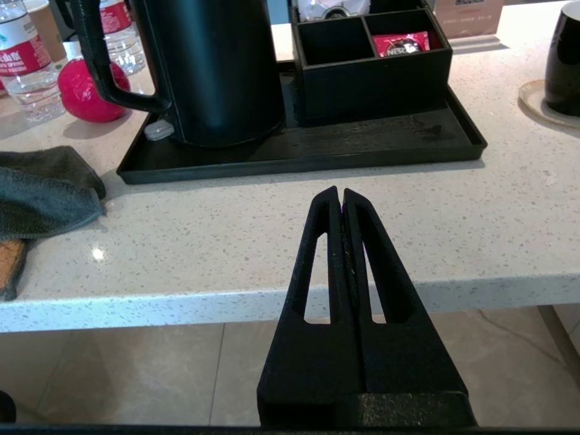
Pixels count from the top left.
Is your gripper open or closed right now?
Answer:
My gripper is closed, with its fingertips together.
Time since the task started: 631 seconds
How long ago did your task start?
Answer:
The task started 631 seconds ago.
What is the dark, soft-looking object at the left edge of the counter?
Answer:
It is a dark grey-green cloth, bunched up on the counter.
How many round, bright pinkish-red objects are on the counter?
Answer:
There is one round pinkish-red object.
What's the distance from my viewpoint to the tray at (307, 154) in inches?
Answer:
It's about 15.7 in away.
